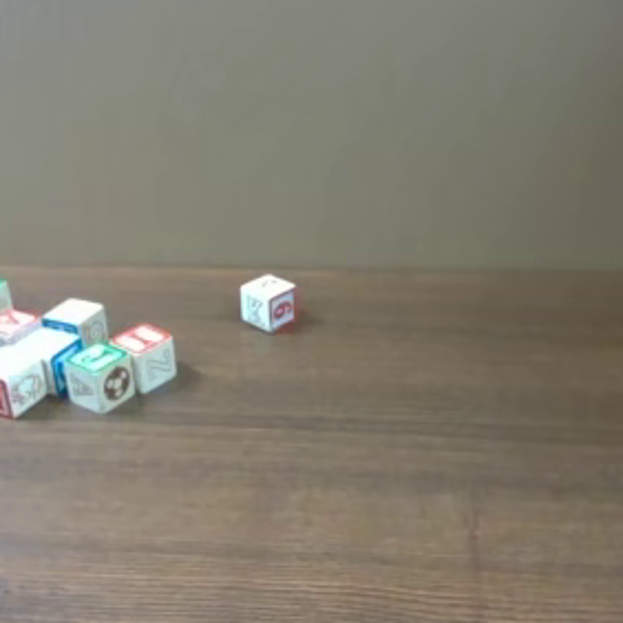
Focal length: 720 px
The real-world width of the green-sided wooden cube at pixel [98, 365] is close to 3.8 centimetres.
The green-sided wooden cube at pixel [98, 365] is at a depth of 42.9 centimetres.
